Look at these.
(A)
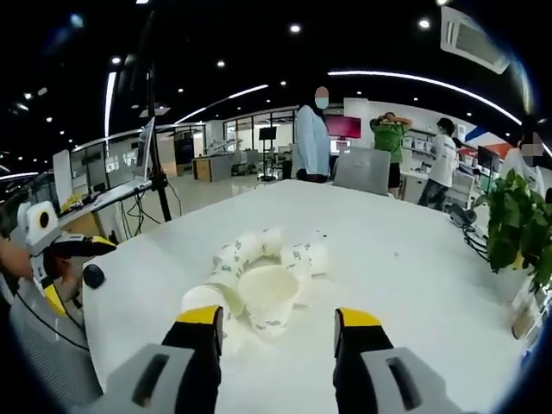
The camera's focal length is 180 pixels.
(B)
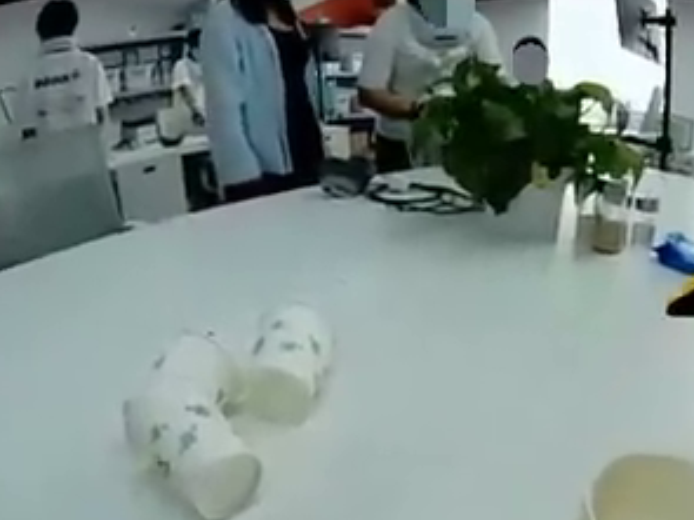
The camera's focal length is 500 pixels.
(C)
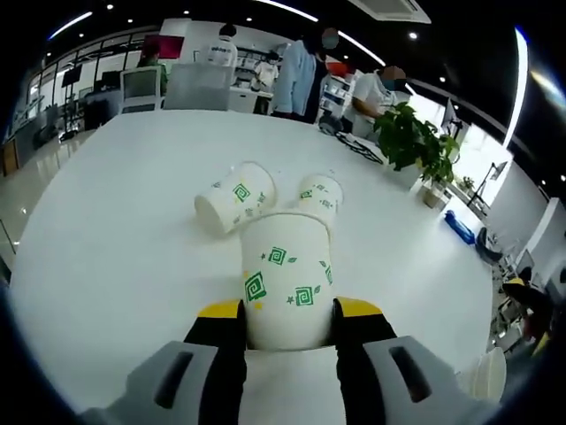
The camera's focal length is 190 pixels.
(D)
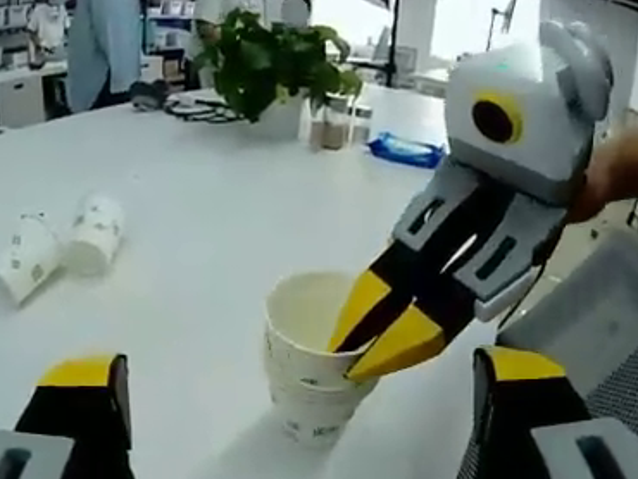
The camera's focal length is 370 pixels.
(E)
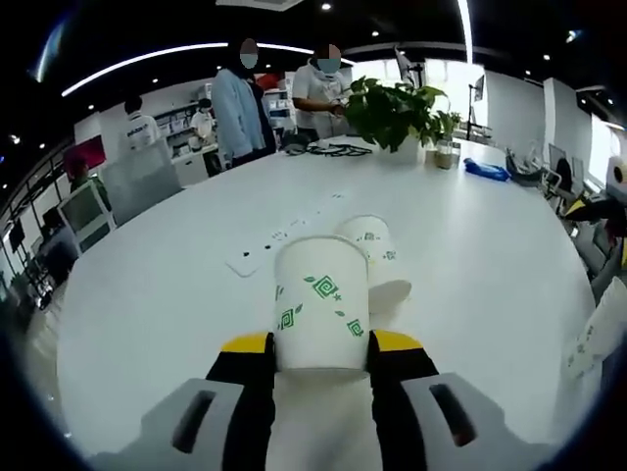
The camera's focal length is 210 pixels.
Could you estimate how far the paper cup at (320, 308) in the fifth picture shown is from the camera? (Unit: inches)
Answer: 3.8
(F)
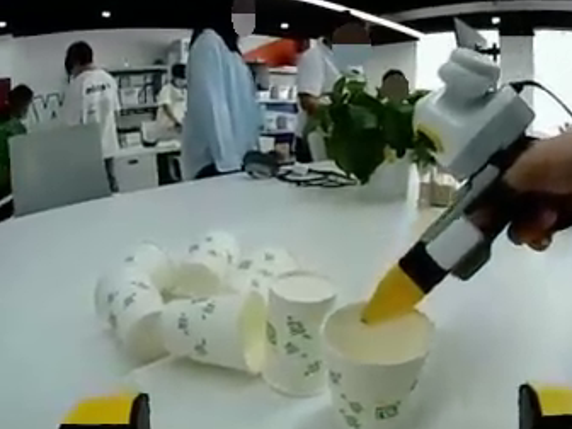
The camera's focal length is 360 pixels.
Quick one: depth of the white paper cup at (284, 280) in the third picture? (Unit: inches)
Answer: 3.7
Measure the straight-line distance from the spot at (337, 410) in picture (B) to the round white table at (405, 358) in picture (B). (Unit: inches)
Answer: 4.0
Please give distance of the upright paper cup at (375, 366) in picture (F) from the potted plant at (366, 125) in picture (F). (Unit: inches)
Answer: 25.9
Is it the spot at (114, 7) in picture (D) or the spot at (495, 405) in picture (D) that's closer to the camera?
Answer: spot at (495, 405) in picture (D)
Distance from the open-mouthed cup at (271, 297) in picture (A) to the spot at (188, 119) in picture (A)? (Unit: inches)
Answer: 266.7
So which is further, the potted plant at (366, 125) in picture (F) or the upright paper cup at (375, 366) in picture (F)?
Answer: potted plant
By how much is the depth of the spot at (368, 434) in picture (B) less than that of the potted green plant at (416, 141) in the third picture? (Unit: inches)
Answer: 4.1
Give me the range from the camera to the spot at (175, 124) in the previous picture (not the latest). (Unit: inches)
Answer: 130.0
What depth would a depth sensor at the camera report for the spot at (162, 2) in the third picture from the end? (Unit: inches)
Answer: 171.2
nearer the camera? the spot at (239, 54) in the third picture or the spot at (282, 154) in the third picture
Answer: spot at (282, 154) in the third picture
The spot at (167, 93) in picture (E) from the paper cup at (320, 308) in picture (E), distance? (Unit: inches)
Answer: 213.5
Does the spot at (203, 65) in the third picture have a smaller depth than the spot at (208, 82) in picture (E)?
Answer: Yes.
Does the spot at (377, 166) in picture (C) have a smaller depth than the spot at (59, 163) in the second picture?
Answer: Yes.
